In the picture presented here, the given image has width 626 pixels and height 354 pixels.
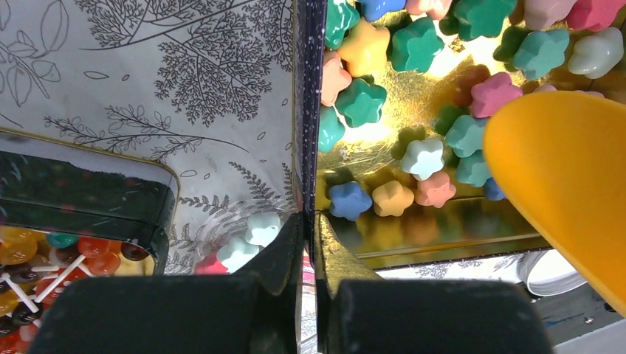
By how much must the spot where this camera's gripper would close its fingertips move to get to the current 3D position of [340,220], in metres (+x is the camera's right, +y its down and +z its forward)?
(0.018, 0.005, 0.040)

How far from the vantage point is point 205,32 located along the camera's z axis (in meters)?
0.133

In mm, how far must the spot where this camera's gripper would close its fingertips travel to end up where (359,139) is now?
53

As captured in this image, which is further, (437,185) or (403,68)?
(437,185)

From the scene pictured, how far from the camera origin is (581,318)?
0.348 metres

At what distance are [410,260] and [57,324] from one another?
169 mm

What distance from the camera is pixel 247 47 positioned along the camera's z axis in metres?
0.139

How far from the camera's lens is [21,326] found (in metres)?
0.186

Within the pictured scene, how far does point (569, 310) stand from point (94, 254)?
0.439 metres

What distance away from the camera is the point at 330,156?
175 mm

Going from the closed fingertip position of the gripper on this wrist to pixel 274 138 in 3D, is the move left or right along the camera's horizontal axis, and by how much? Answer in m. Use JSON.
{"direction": "left", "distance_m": 0.018}

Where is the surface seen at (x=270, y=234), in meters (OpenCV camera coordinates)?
(-0.025, 0.031, 0.182)

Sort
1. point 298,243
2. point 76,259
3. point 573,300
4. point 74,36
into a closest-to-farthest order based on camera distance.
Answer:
point 298,243 → point 74,36 → point 76,259 → point 573,300

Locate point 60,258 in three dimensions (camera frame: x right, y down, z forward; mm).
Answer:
(-130, 40, 161)

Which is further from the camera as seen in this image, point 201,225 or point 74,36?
point 201,225

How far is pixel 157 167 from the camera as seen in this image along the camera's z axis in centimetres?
15.8

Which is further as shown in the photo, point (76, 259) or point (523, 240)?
point (523, 240)

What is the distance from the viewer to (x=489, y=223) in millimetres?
193

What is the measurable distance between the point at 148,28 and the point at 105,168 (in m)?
0.064

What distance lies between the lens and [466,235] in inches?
7.37

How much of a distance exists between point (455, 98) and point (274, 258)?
0.130 metres

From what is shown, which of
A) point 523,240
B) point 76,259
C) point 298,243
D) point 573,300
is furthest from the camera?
point 573,300

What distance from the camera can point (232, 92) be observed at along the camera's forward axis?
149mm

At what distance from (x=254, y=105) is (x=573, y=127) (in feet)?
0.439

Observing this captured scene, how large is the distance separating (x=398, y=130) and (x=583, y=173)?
0.081m

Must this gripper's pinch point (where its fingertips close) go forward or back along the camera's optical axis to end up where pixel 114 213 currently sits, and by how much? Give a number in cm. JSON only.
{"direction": "back", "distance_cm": 2.6}

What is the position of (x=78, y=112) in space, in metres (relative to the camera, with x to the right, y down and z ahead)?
(-0.106, -0.030, 0.140)
